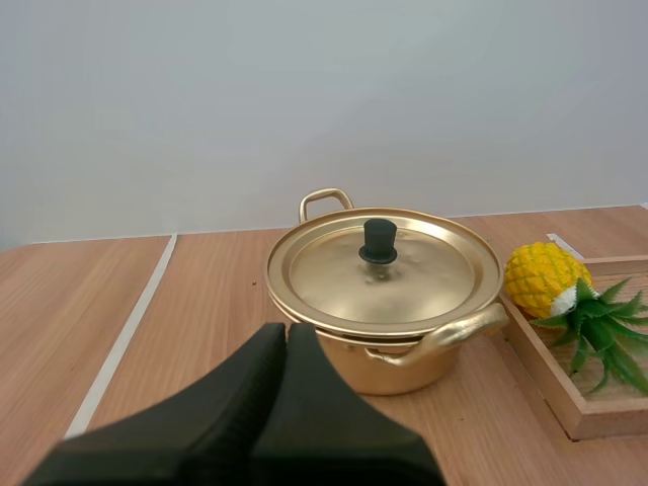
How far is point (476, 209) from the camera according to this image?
1.661 feet

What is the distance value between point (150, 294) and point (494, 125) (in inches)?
16.36

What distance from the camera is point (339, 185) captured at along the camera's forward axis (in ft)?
1.563

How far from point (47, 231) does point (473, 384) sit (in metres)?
0.501

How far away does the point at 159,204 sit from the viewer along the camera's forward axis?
0.469 meters

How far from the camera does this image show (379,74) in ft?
1.359

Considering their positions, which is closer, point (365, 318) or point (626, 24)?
point (365, 318)

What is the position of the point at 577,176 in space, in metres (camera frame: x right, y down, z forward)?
(0.312, -0.083, 0.494)

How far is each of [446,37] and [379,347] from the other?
336mm

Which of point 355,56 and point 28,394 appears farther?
point 355,56

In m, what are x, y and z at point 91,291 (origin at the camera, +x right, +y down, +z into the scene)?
(-0.239, 0.049, 0.390)

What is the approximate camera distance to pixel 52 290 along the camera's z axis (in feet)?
1.291

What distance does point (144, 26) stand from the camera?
14.72 inches

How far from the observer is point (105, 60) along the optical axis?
1.266ft

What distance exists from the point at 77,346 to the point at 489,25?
488 millimetres

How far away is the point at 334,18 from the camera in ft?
1.258

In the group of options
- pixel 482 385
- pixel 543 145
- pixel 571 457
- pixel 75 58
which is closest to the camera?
pixel 571 457
